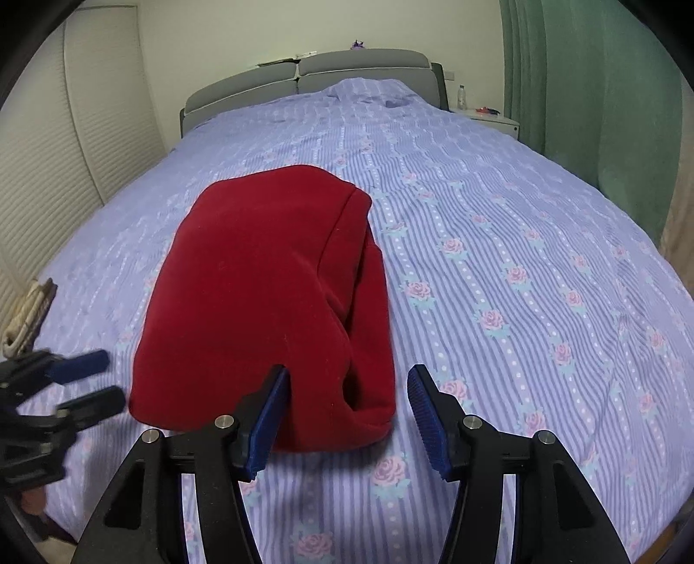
Q: how far away is point (482,307) from the camera in this shot
Give it in millimetres.
A: 200 millimetres
Q: If I'm looking through this camera, how far away is point (555,352), in millimetres?
A: 164 millimetres
Q: is point (417,284) nearer to camera compared to point (505,318)
A: no
Q: Which one is less deep in the scene, point (394,334) or point (160,156)?
A: point (394,334)
Q: How far is point (131,349) from me, looking through this camera, in millimetres?
A: 198 millimetres
